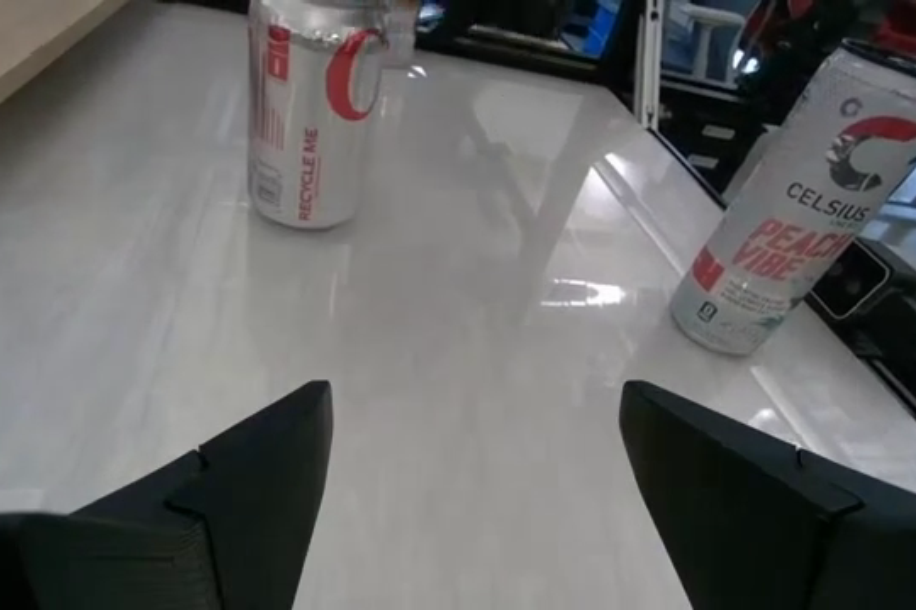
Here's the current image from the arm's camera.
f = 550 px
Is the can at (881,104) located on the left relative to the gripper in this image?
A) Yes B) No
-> B
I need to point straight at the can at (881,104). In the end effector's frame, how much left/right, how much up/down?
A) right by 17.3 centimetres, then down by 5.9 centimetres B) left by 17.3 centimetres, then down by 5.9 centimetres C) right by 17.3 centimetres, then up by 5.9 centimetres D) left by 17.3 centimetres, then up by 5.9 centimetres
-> C
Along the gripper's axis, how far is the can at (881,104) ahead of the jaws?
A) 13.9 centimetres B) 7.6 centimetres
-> A
